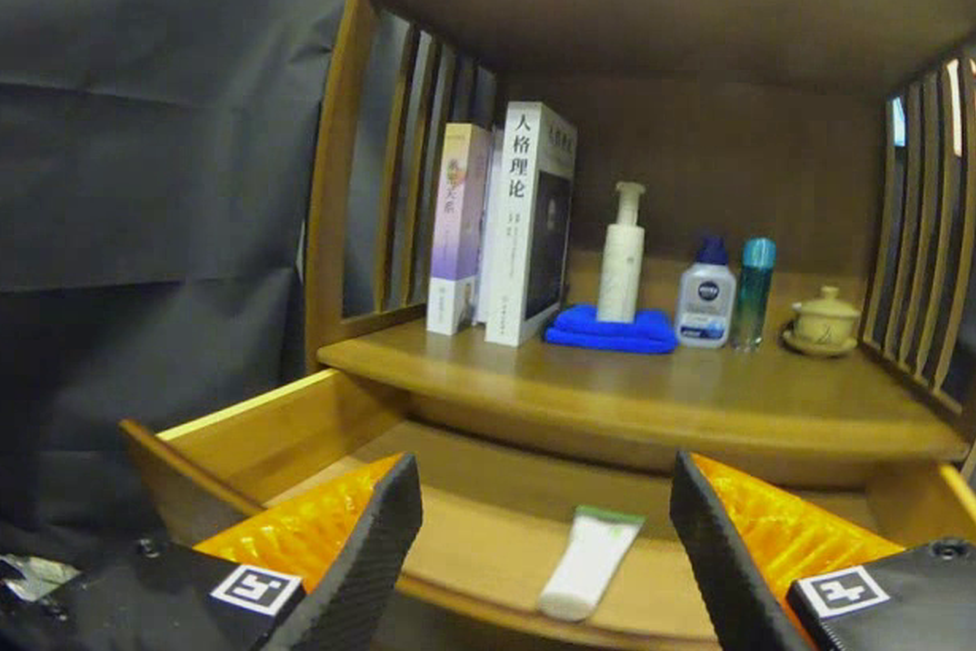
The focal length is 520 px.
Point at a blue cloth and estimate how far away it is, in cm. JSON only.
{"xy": [643, 335], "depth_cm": 53.2}
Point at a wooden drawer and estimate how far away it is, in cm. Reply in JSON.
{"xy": [318, 419], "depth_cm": 40.3}
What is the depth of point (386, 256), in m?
0.519
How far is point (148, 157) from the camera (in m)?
0.704
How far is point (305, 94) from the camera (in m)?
0.965
